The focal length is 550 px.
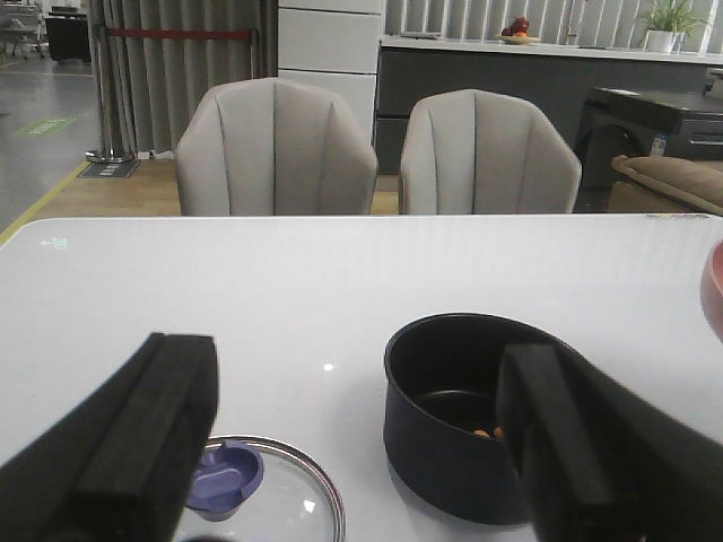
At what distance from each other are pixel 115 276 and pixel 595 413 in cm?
73.9

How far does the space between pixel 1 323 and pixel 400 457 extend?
1.544ft

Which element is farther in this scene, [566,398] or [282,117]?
[282,117]

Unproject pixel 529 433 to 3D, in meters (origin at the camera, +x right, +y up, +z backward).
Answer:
(0.028, -0.032, -0.094)

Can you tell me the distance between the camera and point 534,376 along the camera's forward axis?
0.323 feet

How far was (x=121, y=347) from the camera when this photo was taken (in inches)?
23.19

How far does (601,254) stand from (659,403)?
0.390 m

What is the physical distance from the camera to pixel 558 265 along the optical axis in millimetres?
854

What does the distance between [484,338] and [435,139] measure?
98.5 centimetres

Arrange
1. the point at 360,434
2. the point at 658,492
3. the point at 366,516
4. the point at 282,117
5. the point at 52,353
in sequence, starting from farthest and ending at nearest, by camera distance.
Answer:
the point at 282,117 → the point at 52,353 → the point at 360,434 → the point at 366,516 → the point at 658,492

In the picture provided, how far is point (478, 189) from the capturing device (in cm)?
149.8

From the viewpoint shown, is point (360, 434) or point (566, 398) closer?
point (566, 398)

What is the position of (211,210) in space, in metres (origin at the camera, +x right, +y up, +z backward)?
(-0.365, 0.086, -1.345)

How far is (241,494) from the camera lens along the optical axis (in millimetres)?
357

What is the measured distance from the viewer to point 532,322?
2.265 ft

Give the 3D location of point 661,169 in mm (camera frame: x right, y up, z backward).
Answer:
(946, 241, -1769)

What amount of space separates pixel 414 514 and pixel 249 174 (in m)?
1.111

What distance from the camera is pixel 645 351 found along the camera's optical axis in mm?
645

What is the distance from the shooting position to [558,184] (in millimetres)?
1422

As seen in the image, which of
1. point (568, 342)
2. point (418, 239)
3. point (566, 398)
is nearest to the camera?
point (566, 398)

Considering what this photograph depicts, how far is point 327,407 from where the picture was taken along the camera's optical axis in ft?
1.700

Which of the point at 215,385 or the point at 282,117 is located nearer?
the point at 215,385

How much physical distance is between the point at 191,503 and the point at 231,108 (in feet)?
3.762
